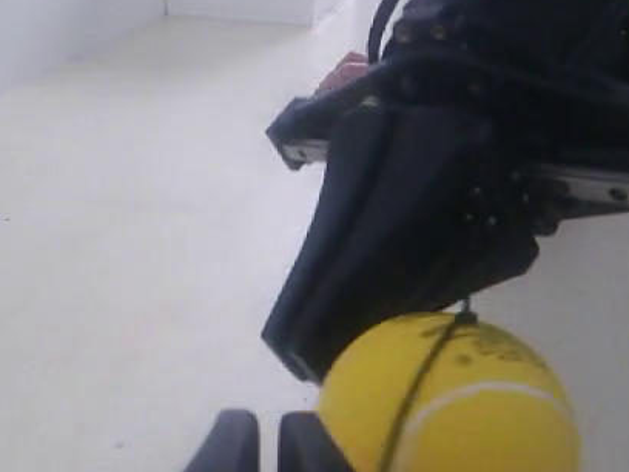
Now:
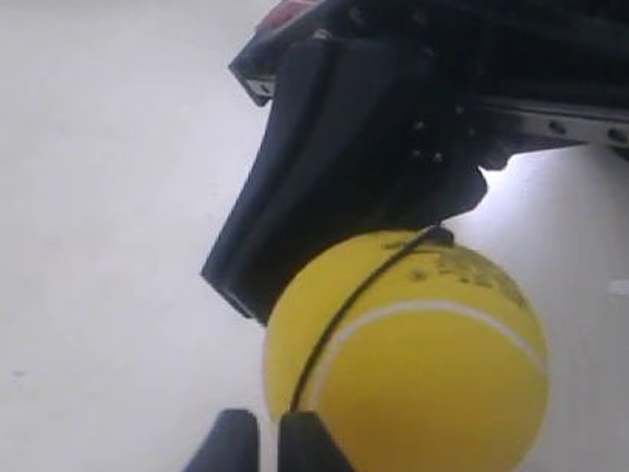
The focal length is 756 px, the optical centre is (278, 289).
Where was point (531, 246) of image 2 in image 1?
[601, 293]
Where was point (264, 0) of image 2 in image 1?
[322, 64]
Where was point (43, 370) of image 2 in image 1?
[142, 441]
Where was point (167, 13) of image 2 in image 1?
[231, 85]
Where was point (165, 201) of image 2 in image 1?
[242, 270]
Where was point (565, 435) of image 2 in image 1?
out of view
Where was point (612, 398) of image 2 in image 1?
out of view
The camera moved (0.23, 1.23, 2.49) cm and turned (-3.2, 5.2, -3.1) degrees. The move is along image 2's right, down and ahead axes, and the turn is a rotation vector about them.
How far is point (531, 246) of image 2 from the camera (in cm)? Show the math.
In image 1: (601, 293)
Lens distortion: small
With the camera's turn undone = (601, 293) rotated by (3.2, -5.2, 3.1) degrees = (523, 266)
Parallax in y = 266 − 246 = 20 px
Pixels from centre = 266 − 289 = -23 px
Depth = (focal length × move down − pixels from centre × move ahead) ÷ parallax = (756 × 1.23 − (-23) × 2.49) ÷ 20 = (929.88 − (-57.27)) ÷ 20 = 987.15 ÷ 20 = 49.4 cm
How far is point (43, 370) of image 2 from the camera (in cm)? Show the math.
In image 1: (142, 441)
Lens distortion: small
With the camera's turn undone = (142, 441) rotated by (3.2, -5.2, 3.1) degrees = (64, 391)
Parallax in x = 64 − 43 = 21 px
Pixels from centre = 64 − 278 = -214 px
Depth = (focal length × move right − pixels from centre × move ahead) ÷ parallax = (756 × 0.23 − (-214) × 2.49) ÷ 21 = (173.88 − (-532.86)) ÷ 21 = 706.74 ÷ 21 = 33.7 cm
